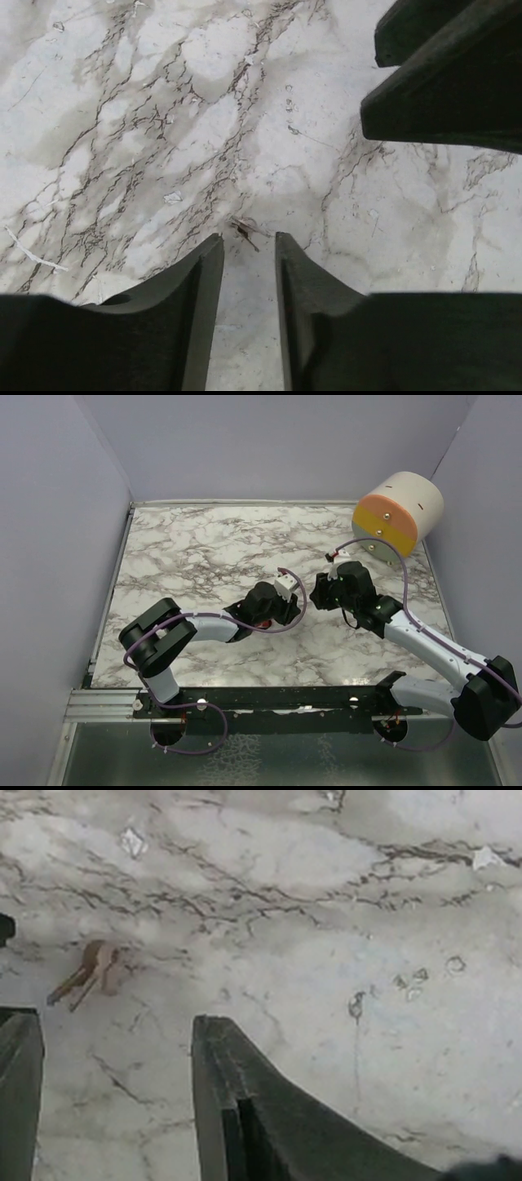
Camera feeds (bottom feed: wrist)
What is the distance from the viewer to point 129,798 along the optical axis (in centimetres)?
27.7

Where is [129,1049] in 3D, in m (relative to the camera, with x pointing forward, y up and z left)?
(0.279, -0.023, 0.048)

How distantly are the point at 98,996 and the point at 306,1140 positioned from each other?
202 millimetres

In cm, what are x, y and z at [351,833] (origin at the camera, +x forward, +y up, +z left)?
(27.3, 5.3, -3.1)

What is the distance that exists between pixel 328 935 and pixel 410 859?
38 millimetres

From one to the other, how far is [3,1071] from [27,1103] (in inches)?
0.74

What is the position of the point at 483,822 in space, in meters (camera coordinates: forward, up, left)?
(0.270, 0.056, -0.075)

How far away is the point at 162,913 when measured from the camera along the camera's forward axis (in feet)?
0.909

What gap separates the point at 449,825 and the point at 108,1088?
15.2 cm

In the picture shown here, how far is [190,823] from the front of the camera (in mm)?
276

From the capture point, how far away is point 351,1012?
27.4 cm

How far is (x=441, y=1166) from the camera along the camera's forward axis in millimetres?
273

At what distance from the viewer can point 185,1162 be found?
27.8 centimetres

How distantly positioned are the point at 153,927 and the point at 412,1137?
0.115 m

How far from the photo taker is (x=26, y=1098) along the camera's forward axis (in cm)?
12.5

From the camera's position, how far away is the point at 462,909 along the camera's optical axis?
0.889 ft

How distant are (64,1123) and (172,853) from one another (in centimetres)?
10.7

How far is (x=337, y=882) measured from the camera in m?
0.273
